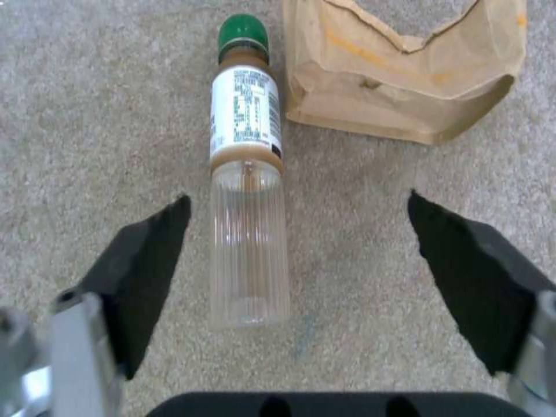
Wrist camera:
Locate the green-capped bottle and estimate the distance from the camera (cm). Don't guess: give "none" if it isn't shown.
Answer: <248, 191>, 18.5 centimeters
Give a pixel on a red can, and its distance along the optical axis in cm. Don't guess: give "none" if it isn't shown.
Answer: none
